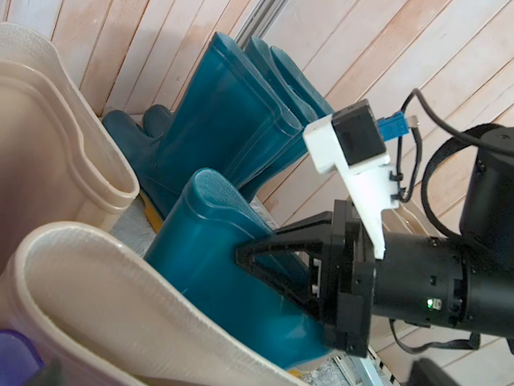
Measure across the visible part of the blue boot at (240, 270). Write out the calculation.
Physical span ≈ 14.5 cm
Opposite edges: (173, 207), (326, 352)
Span in the image = √((326 − 173)² + (352 − 207)²) = 211 px
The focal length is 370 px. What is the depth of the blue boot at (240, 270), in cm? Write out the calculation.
Depth = focal length × physical span / span in the image = 370 × 14.5 / 211 = 25.4 cm
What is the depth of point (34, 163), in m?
0.265
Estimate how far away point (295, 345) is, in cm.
26.9
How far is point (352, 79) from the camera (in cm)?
72.2
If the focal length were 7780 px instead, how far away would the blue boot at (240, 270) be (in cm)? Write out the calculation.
Depth = focal length × physical span / span in the image = 7780 × 14.5 / 211 = 534.6 cm
